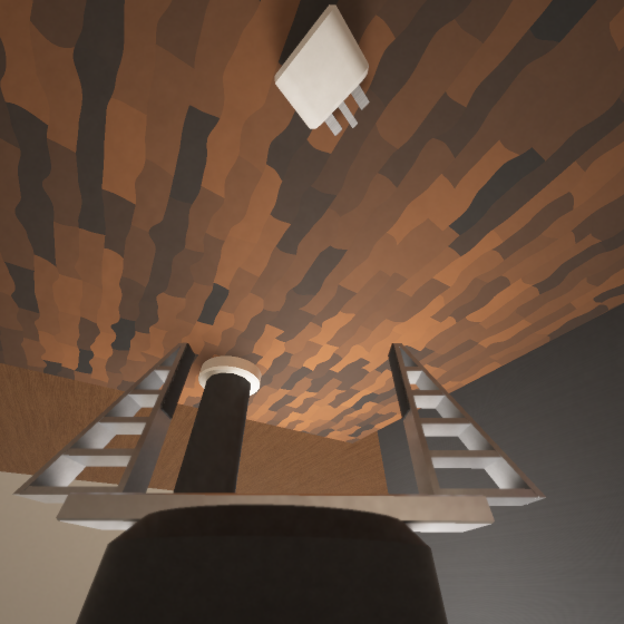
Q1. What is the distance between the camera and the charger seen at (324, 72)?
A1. 14.7 centimetres.

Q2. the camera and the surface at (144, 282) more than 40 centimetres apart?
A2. Nope.

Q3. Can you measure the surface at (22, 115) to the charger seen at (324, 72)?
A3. 21.1 centimetres.

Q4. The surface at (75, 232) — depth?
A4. 25.0 centimetres.

